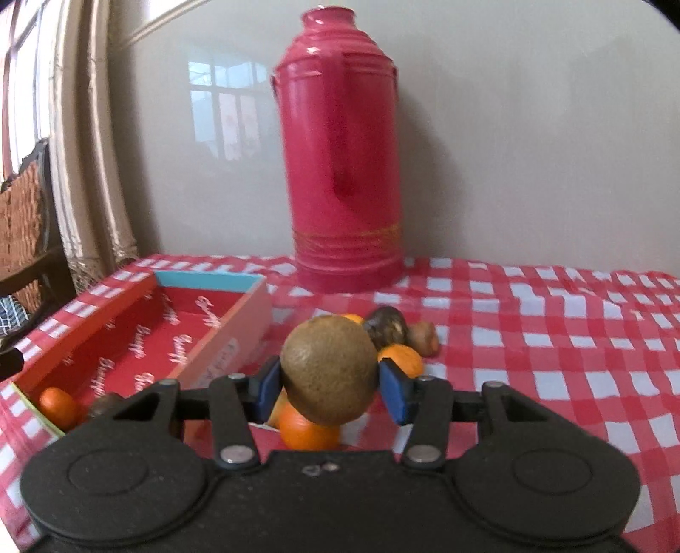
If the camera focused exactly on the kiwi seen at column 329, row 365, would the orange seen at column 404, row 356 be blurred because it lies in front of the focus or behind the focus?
Behind the focus.
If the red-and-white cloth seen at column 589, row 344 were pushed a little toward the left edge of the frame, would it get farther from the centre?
No.
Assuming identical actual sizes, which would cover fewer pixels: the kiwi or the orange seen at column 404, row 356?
The orange.
